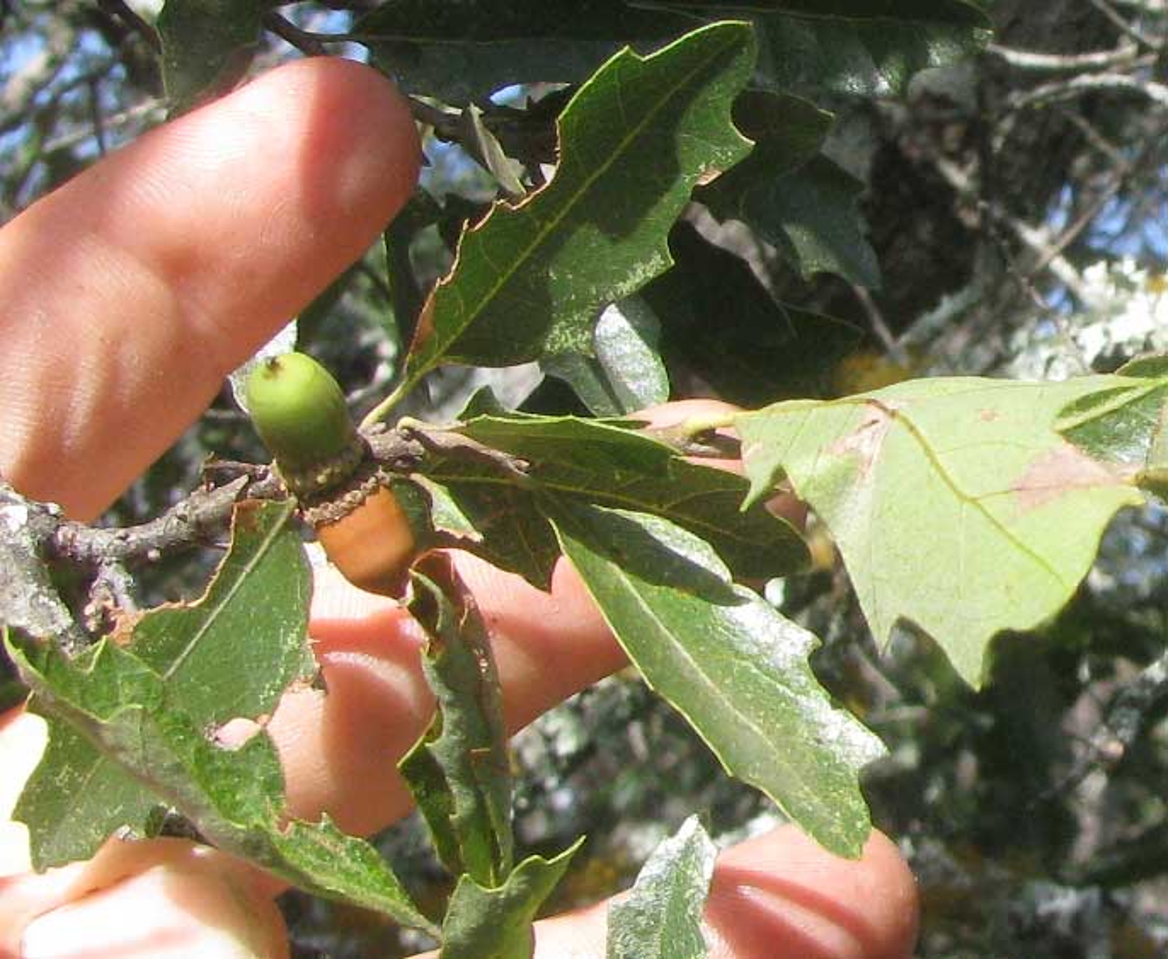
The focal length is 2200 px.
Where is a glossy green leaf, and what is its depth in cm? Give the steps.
Location: (203, 772)
Edge pixels: (9, 646), (428, 925)
Apparent size = sqrt((428 - 9)^2 + (925 - 646)^2) = 503 px
True size: about 5.0 cm
Depth = focal length * true size / apparent size = 2200 * 5.0 / 503 = 21.9 cm
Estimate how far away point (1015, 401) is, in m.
0.214
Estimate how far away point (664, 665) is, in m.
0.235
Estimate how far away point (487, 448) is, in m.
0.245
